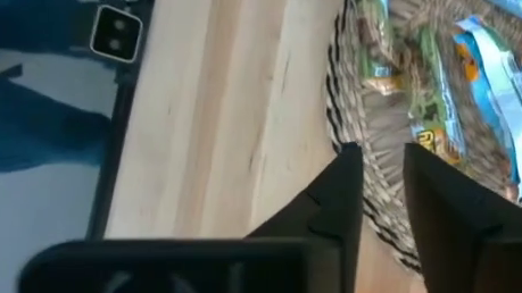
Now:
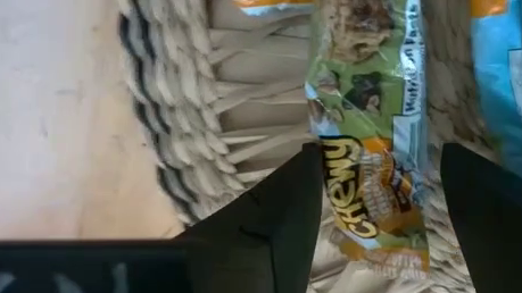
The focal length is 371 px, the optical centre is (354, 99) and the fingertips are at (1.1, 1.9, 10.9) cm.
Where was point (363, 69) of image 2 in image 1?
[429, 103]
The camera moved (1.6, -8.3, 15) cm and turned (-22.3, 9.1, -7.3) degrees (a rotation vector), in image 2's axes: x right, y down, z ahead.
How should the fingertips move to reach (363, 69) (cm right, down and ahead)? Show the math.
In image 1: (429, 103)
Lens distortion: small
Corrected for the turn = (429, 103) rotated by (22.3, -9.1, 7.3) degrees = (380, -40)
Shift in y = -40 − 69 = -109 px
Pixels from centre = -40 − 99 = -139 px
Depth = (focal length × move down − pixels from centre × move ahead) / shift = (371 × (-8.3) − (-139) × 15) / (-109) = (-3079.3 − (-2085)) / (-109) = -994.3 / (-109) = 9.1 cm
Right of the camera = (x − centre x) × depth / focal length = (363 − 354) × 9.1 / 371 = 0.2 cm
Down from the camera = (y − centre y) × depth / focal length = (69 − 99) × 9.1 / 371 = -0.7 cm
Offset = (right, down, depth) − fingertips = (0.2, -0.7, 9.1) − (1.1, 1.9, 10.9) = (-0.9, -2.6, -1.8) cm
Between the fingers? no
